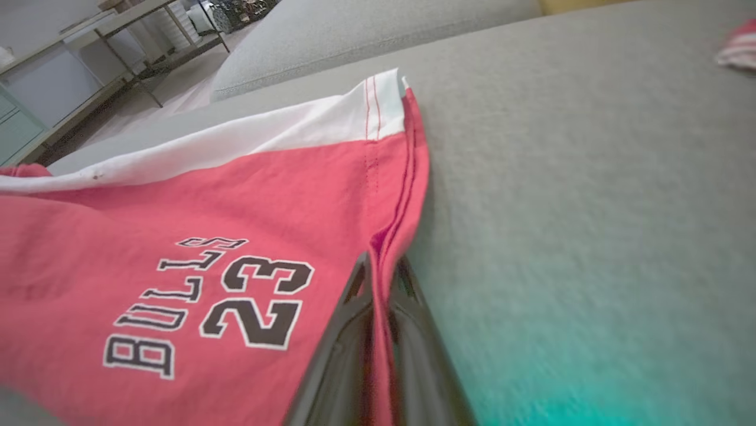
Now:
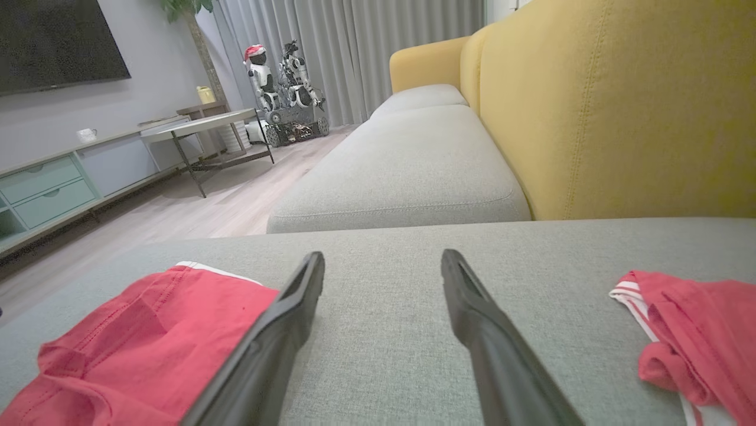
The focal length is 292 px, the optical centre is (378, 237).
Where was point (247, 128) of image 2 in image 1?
[189, 15]
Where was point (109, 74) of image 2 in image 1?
out of view
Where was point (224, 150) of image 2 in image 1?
[172, 49]
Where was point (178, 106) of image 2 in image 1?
[99, 0]
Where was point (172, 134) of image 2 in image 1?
[97, 32]
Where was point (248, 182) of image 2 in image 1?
[204, 80]
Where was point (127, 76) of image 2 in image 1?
out of view
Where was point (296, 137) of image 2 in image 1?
[250, 15]
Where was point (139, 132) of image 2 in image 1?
[62, 41]
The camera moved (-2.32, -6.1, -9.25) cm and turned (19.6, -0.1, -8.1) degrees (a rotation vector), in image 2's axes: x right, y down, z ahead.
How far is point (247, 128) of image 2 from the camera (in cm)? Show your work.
Match in image 1: (189, 15)
Lens distortion: too large to triangulate
Estimated depth ≈ 337.4 cm
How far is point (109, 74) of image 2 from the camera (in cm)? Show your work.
Match in image 1: out of view, so can't triangulate
Estimated depth ≈ 214.0 cm
